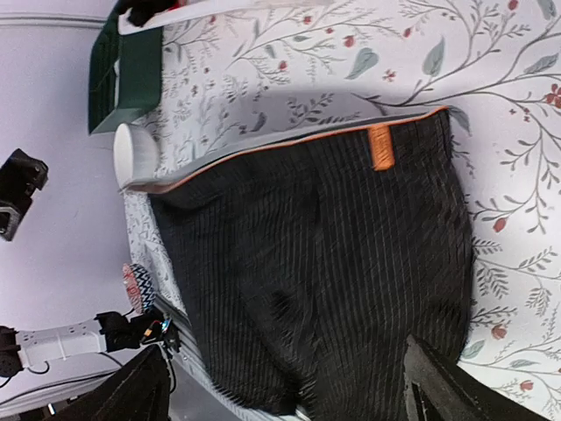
Q1. How far away does the small orange tag @ (380,145) sit from the point where this was shot? Round it.
A1. 18 centimetres.

Q2. what is distance of the spot at (301,159) to the camera
Round it.
A2. 21 centimetres.

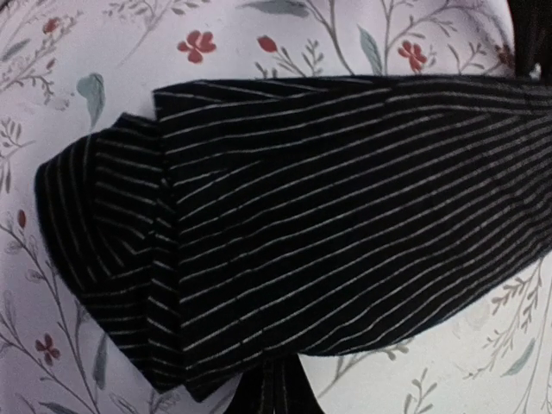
Q3. How far away does the underwear @ (345,216) sit from the point where this was shot? Round it.
A3. 10 centimetres.

Q4. what is distance of the spot at (497,224) to the camera
Round it.
A4. 10 centimetres.

